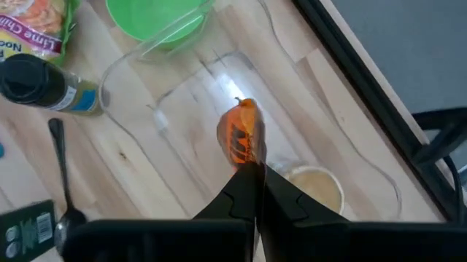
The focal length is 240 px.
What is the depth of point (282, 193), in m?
0.072
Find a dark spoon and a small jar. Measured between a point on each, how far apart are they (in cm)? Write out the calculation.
Dark spoon: at (74, 219), depth ~ 28.3 cm
Small jar: at (38, 86), depth ~ 20.0 cm
Gap across the image ~ 14.8 cm
Depth gap = 28.3 - 20.0 = 8.3 cm
Straight-line distance = sqrt(gap across the image**2 + depth gap**2) = sqrt(14.8**2 + 8.3**2) = 17.0 cm
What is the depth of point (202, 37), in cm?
31.4
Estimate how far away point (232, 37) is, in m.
0.316
